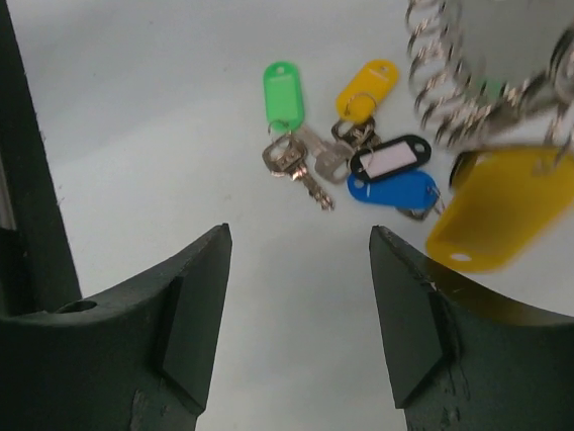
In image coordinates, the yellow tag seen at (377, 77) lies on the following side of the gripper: right.
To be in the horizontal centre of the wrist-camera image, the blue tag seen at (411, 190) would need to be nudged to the left.
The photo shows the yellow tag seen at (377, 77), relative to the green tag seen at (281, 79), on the right.
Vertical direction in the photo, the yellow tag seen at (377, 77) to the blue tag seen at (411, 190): down.
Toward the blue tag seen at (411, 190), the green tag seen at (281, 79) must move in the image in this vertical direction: down.
